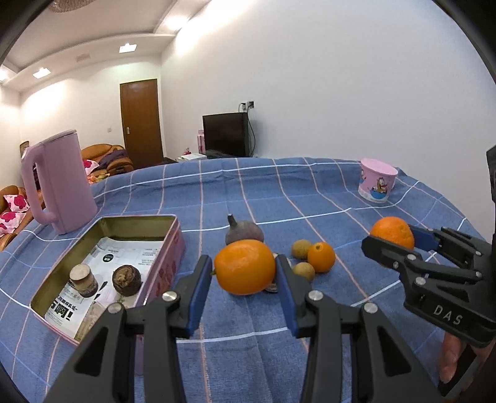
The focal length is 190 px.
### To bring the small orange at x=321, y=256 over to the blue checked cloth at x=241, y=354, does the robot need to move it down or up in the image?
down

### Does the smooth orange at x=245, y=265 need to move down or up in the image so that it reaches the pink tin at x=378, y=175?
up

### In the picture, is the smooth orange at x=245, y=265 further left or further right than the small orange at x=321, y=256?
left

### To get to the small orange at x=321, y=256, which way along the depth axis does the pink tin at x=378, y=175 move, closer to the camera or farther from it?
closer

